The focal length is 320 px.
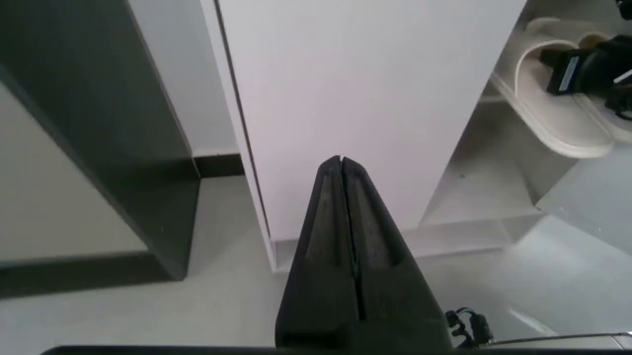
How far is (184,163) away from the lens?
67.2 cm

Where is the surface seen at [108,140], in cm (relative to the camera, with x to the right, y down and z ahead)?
(-26.3, -5.2, 40.3)

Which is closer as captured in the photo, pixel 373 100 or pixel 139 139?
pixel 373 100

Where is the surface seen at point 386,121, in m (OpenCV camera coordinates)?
(0.076, -0.065, 0.348)

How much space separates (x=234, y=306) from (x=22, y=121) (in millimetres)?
431

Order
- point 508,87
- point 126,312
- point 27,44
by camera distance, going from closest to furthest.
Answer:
point 27,44
point 508,87
point 126,312

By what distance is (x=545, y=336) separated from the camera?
0.58m

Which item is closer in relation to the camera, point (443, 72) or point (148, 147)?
point (443, 72)

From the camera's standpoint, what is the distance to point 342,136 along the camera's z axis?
0.36 metres

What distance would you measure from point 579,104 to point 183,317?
27.10 inches

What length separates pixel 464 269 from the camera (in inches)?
25.53

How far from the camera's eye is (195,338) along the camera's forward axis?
562mm

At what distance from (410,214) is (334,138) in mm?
217

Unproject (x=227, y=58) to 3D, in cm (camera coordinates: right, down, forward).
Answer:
(-7.6, -10.6, 27.6)

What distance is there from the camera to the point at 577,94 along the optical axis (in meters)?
0.39

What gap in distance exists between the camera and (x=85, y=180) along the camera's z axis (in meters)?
0.37

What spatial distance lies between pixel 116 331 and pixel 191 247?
0.628ft

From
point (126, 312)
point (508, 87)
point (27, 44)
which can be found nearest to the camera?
point (27, 44)

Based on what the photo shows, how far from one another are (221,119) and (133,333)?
430 millimetres

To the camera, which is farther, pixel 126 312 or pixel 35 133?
pixel 126 312

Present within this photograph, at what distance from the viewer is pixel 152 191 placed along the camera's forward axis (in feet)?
1.70

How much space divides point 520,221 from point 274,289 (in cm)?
49.2

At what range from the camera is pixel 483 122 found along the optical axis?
68.5 cm
